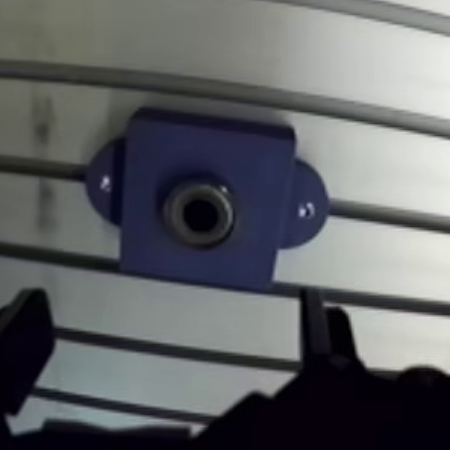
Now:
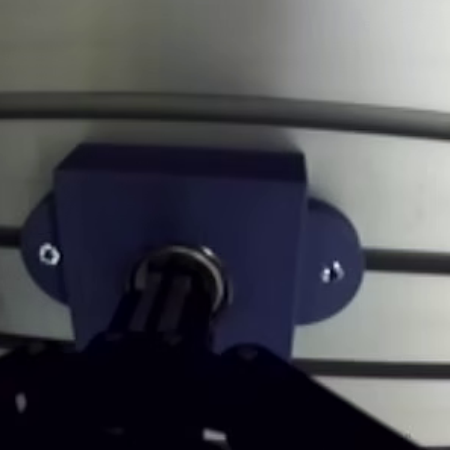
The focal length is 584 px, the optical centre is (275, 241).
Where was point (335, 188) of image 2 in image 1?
[313, 154]
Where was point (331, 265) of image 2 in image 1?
[306, 206]
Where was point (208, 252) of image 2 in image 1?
[224, 190]
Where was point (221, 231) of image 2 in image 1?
[235, 176]
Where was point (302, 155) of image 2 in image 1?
[293, 129]
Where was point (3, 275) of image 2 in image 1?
[64, 201]
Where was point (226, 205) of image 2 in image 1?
[243, 154]
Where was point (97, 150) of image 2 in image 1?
[155, 113]
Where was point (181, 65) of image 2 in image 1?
[219, 61]
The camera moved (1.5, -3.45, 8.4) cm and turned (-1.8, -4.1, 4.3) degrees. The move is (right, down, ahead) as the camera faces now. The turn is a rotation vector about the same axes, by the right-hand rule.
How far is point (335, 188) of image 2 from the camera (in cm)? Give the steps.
Same point in image 1: (313, 154)
Lens distortion: small
Without the rotation = (313, 154) rotated by (1.8, 4.1, -4.3) degrees = (348, 130)
Parallax in y = 130 - 188 = -58 px
Pixels from centre = 130 - 241 = -111 px
Depth = (focal length × move down - pixels from centre × move ahead) / parallax = (584 × (-3.45) - (-111) × 8.4) / (-58) = (-2014.8 - (-932.4)) / (-58) = -1082.4 / (-58) = 18.7 cm
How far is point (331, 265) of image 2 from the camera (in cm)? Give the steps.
Same point in image 1: (306, 206)
Lens distortion: small
Without the rotation = (306, 206) rotated by (1.8, 4.1, -4.3) degrees = (345, 183)
Parallax in y = 183 - 265 = -82 px
Pixels from centre = 183 - 241 = -58 px
Depth = (focal length × move down - pixels from centre × move ahead) / parallax = (584 × (-3.45) - (-58) × 8.4) / (-82) = (-2014.8 - (-487.2)) / (-82) = -1527.6 / (-82) = 18.6 cm
